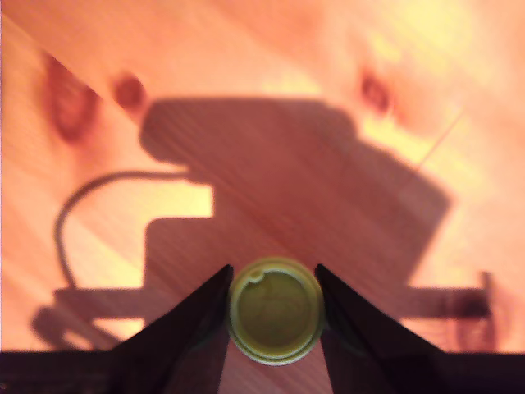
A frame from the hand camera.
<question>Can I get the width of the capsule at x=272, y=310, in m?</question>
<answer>about 0.029 metres</answer>
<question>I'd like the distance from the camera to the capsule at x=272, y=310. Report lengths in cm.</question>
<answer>about 11.3 centimetres</answer>
